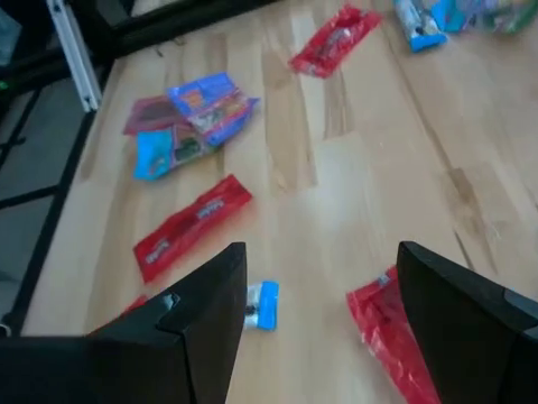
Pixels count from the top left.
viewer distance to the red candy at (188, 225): 310mm
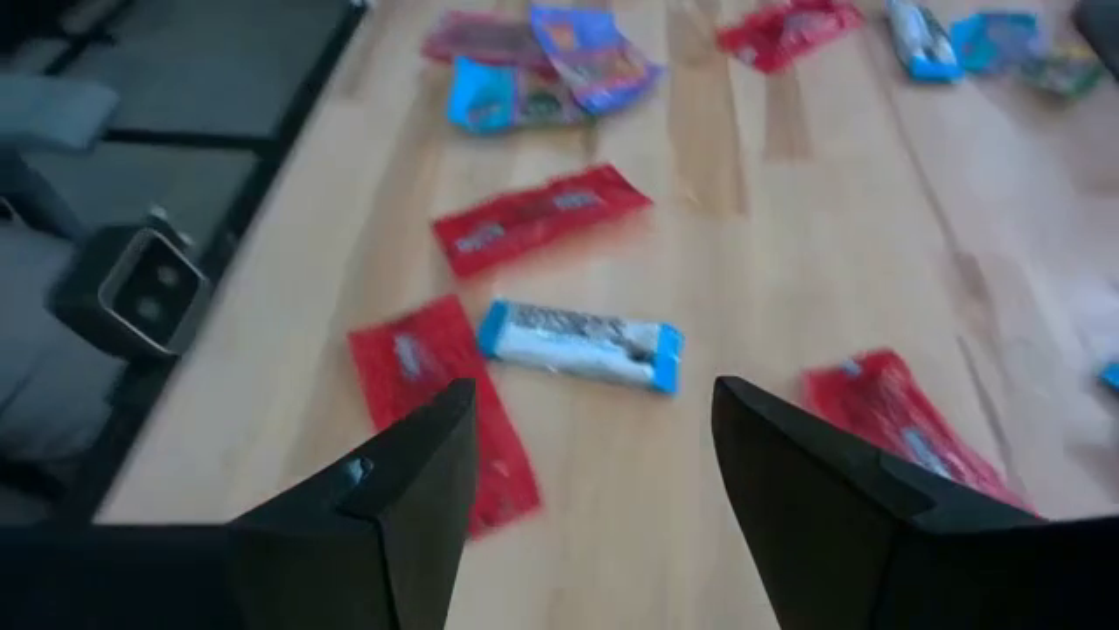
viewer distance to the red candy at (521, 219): 299mm
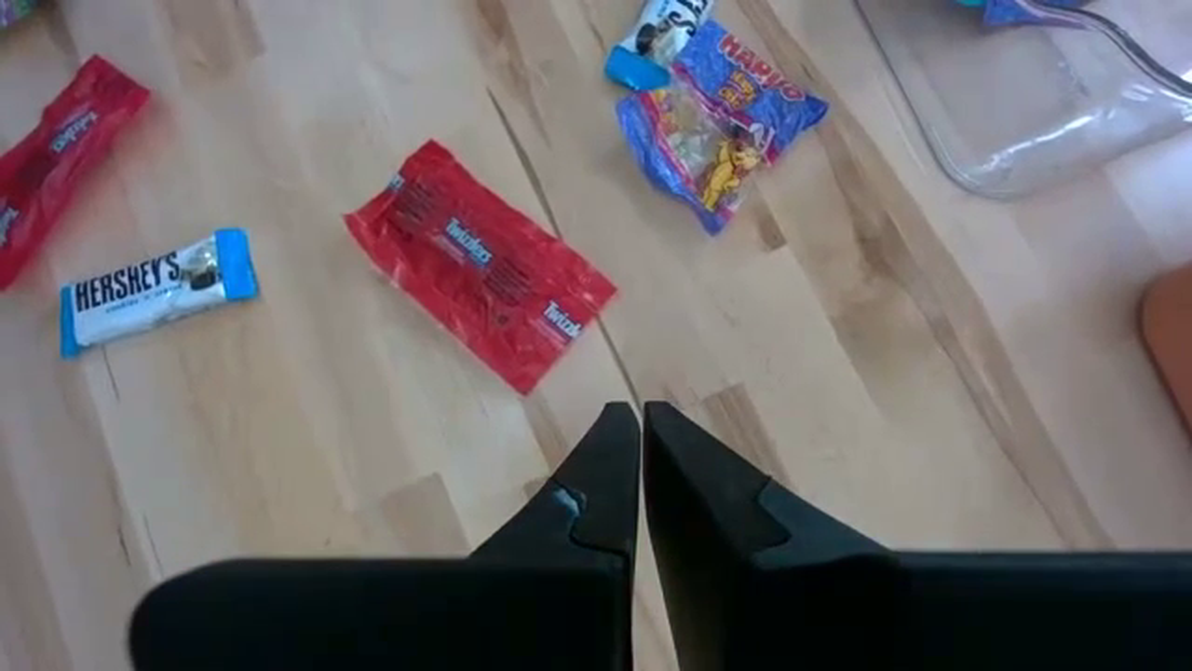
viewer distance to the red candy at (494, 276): 259mm
